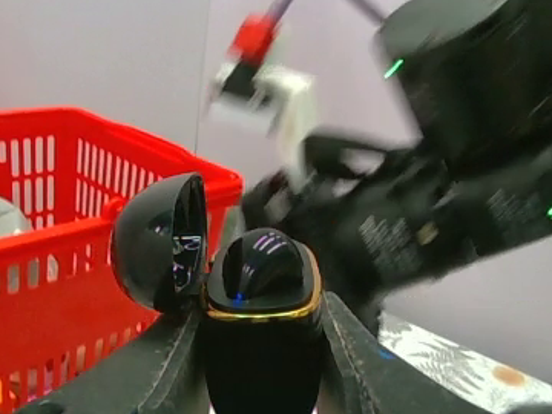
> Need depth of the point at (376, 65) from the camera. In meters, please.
0.840
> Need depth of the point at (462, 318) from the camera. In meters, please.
0.845
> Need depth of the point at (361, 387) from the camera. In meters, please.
0.085
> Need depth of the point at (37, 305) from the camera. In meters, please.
0.454
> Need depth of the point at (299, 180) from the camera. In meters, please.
0.276
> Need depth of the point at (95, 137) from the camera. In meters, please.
0.718
